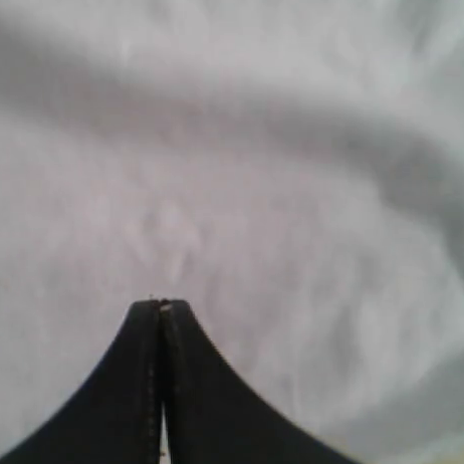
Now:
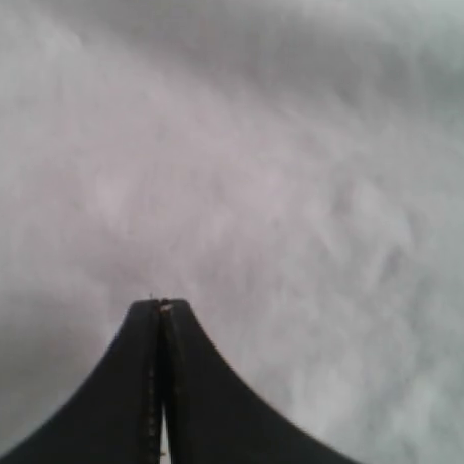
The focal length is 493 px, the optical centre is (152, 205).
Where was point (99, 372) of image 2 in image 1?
on the gripper
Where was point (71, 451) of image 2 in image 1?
on the gripper
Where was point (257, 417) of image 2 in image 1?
on the gripper
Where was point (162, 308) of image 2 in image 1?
on the gripper
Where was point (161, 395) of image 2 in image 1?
on the gripper
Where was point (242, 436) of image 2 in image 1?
on the gripper
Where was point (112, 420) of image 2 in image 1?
on the gripper
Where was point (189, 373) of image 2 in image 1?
on the gripper
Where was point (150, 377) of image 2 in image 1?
on the gripper
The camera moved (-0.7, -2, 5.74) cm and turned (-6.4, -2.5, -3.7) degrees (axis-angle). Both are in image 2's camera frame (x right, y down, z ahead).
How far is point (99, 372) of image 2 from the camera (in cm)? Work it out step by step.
Match in image 1: it moves with the camera, so can't triangulate
Estimated depth ≈ 8.4 cm
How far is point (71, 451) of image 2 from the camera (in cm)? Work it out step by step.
Match in image 1: it moves with the camera, so can't triangulate
Estimated depth ≈ 6.2 cm
